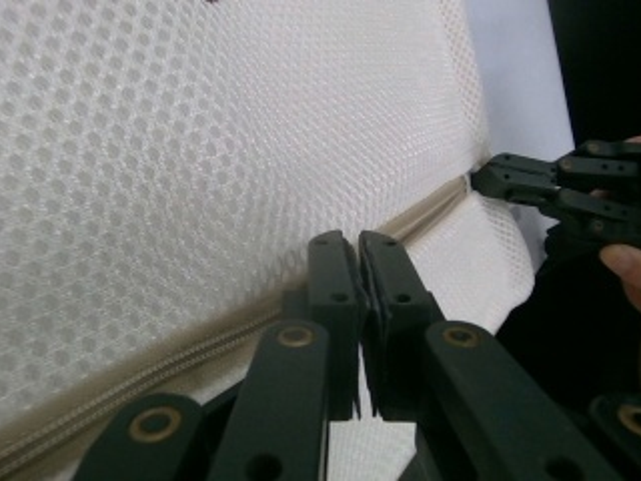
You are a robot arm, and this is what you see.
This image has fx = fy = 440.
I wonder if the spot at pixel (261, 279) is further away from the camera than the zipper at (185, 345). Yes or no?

yes

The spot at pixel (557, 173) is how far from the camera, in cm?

about 24.7 cm

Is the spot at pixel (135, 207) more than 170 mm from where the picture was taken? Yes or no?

no

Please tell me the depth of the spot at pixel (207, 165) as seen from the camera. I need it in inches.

about 4.9 in

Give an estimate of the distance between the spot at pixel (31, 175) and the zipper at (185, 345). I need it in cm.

about 5.0 cm

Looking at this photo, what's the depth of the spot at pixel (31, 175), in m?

about 0.092 m

